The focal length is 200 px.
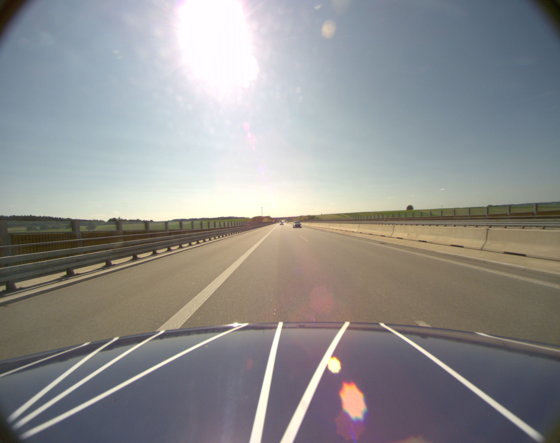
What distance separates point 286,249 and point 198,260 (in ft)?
16.0

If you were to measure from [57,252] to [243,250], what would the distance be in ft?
24.4

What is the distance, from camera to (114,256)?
741 centimetres

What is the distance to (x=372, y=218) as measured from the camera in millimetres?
48134

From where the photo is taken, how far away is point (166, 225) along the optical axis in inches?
529

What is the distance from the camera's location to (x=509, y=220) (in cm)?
1809

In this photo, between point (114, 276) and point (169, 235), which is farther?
point (169, 235)

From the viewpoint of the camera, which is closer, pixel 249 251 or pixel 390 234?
pixel 249 251

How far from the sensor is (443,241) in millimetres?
9161

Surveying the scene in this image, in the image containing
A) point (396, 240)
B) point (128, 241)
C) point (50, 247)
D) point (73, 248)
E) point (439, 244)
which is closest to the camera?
point (50, 247)

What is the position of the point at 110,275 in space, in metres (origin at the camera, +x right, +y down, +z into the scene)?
(-5.71, 1.71, 6.57)

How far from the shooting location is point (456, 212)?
25240 mm

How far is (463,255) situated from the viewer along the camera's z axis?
735 cm

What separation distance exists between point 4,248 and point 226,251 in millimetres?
7592

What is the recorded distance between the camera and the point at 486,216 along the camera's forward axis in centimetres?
2133

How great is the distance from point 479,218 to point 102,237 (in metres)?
32.9

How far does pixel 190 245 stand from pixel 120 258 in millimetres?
6439

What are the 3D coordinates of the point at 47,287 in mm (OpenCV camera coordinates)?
(-6398, 1745, 5383)

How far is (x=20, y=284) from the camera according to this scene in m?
4.69

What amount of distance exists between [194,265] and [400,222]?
36120 millimetres

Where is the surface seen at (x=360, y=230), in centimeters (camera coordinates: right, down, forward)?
(760, 69, 1888)

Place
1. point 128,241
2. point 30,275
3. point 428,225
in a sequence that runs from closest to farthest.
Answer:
point 30,275 → point 128,241 → point 428,225
